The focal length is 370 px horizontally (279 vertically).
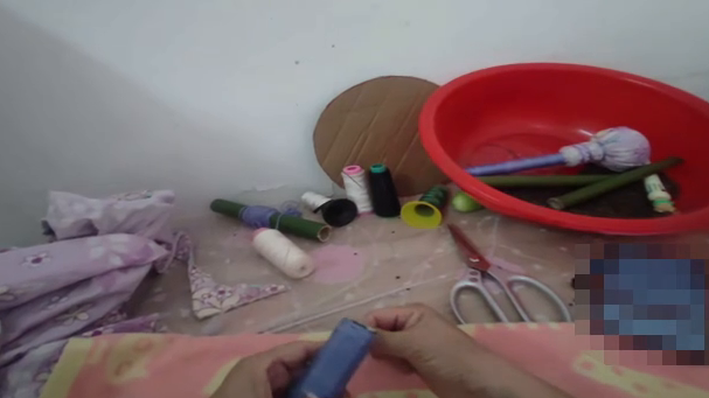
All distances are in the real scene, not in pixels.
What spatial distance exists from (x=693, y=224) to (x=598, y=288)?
16.2 centimetres

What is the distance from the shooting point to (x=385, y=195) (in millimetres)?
610

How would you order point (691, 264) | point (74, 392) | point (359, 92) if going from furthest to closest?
1. point (359, 92)
2. point (691, 264)
3. point (74, 392)

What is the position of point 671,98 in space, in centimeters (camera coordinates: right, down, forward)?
(43.2, -18.6, 52.3)

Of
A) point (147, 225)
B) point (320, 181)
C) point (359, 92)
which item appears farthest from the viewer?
point (320, 181)

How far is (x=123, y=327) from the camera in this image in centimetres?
41.2

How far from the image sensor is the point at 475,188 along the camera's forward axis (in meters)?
0.454

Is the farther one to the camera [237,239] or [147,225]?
[237,239]

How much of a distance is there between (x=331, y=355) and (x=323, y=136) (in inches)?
17.60

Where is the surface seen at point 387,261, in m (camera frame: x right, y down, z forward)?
(0.042, 0.109, 0.521)

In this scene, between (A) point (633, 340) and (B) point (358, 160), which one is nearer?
(A) point (633, 340)

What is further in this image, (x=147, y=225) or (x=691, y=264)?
(x=147, y=225)

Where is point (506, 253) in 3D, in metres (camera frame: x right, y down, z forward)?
(0.194, 0.090, 0.511)

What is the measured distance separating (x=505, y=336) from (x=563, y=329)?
0.057 metres

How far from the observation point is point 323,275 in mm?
512

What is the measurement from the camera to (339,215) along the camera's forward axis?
2.080 feet

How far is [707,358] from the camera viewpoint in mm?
336

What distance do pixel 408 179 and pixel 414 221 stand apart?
141mm

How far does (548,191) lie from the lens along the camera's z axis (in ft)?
1.869

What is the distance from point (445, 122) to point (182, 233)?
0.512 meters

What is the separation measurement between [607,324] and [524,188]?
0.252m

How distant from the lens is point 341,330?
0.261 meters

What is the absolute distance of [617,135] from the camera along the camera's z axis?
55.3cm
